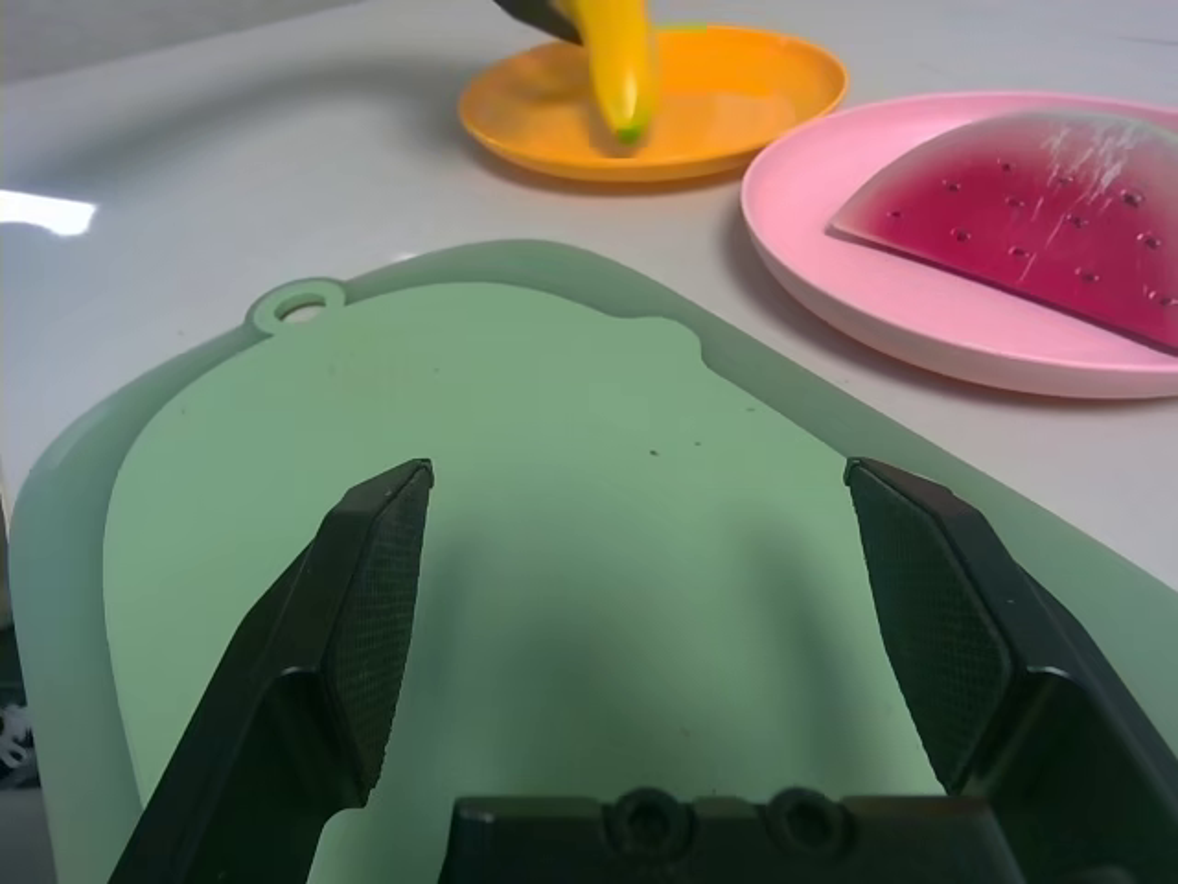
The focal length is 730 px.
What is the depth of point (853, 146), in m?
0.319
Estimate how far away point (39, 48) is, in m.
0.537
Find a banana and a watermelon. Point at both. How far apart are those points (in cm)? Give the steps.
Banana: pixel (615, 63), depth ≈ 32.7 cm
Watermelon: pixel (1033, 194), depth ≈ 24.5 cm
Gap in the image plane ≈ 16.3 cm
Depth gap = 32.7 - 24.5 = 8.2 cm
Total distance = sqrt(gap in the image plane^2 + depth gap^2) = sqrt(16.3^2 + 8.2^2) = 18.2 cm
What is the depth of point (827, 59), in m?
0.367
